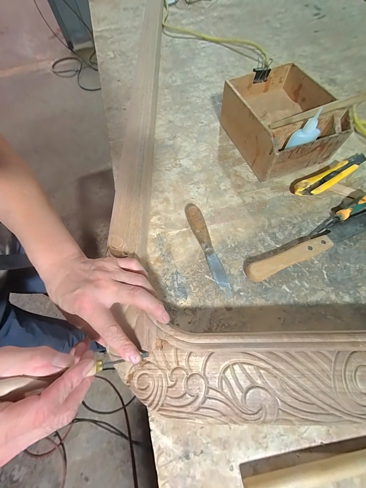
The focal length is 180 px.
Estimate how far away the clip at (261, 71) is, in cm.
36.2
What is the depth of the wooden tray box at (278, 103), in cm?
36.3
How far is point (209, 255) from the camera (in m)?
0.29
